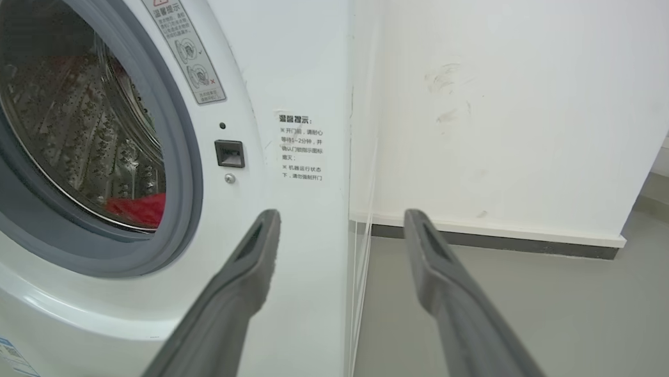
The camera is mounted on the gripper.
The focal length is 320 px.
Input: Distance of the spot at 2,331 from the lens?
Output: ~45.5 cm
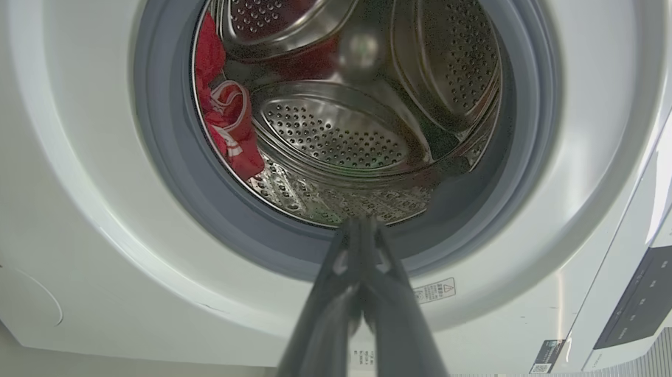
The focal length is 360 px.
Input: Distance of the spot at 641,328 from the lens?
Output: ~37.6 cm
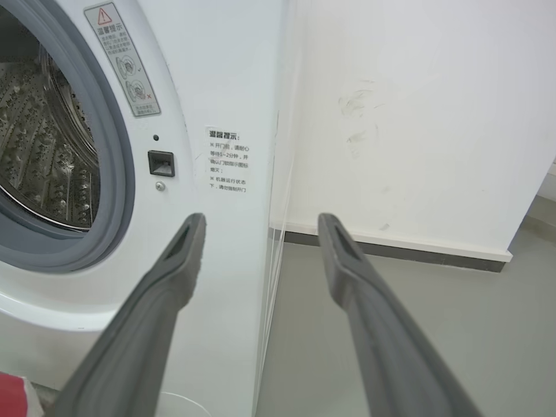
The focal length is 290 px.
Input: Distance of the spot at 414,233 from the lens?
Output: ~89.2 cm
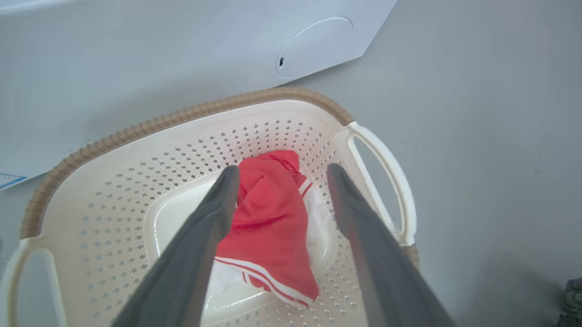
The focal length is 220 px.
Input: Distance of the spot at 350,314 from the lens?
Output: ~21.1 cm
